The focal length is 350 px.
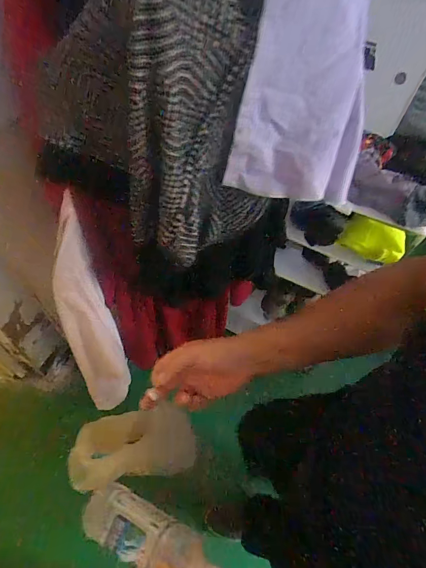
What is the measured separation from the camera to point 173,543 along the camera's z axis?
14.73 inches

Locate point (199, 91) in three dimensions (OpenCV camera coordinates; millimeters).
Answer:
(-20, -270, 485)

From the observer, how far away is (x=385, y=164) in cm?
91.7

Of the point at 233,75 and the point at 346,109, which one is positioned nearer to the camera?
the point at 233,75

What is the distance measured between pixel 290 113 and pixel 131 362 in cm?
87.2

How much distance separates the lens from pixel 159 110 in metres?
0.482

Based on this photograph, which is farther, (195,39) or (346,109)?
(346,109)

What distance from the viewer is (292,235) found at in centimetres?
102.1

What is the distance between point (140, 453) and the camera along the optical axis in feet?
2.410

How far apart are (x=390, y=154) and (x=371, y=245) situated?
0.239m

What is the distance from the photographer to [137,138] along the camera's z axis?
0.499 meters

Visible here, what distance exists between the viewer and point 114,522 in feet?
1.271

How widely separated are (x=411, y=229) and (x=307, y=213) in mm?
260

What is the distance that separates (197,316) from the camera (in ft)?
3.827

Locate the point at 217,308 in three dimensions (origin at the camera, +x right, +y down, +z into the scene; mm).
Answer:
(15, 82, 1169)

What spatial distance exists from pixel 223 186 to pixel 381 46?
74.0 centimetres

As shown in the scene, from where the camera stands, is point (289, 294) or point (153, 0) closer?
point (153, 0)

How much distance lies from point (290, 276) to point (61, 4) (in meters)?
0.910

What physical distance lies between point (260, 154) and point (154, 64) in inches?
8.63

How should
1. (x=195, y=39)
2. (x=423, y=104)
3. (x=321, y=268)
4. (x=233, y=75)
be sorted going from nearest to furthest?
(x=195, y=39)
(x=233, y=75)
(x=321, y=268)
(x=423, y=104)

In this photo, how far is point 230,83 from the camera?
0.485m

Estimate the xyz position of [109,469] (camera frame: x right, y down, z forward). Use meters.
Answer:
(-0.211, 0.381, 0.707)

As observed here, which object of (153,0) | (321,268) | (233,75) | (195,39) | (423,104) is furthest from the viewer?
(423,104)
